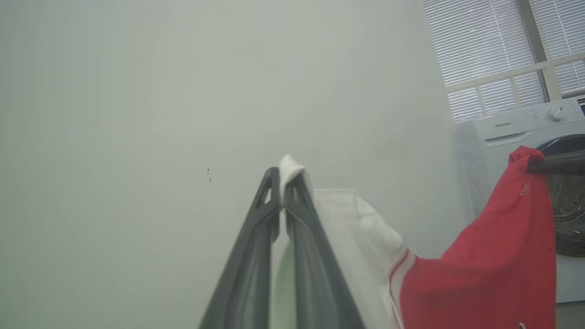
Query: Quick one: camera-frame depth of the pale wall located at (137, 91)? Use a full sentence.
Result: The pale wall located at (137, 91) has a depth from the camera of 56.7 centimeters.
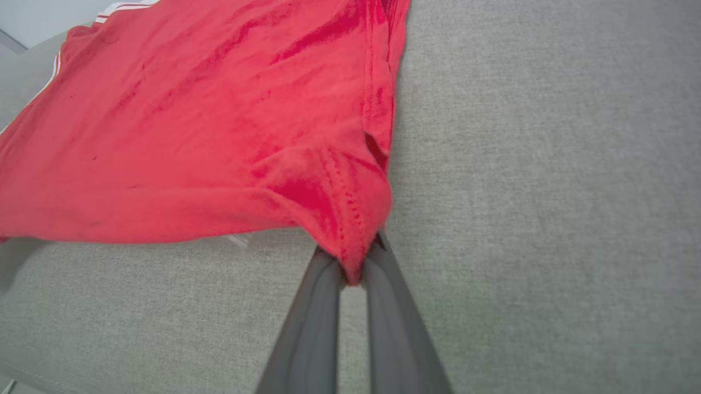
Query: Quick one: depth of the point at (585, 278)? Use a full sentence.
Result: The point at (585, 278) has a depth from the camera of 11.9 centimeters.
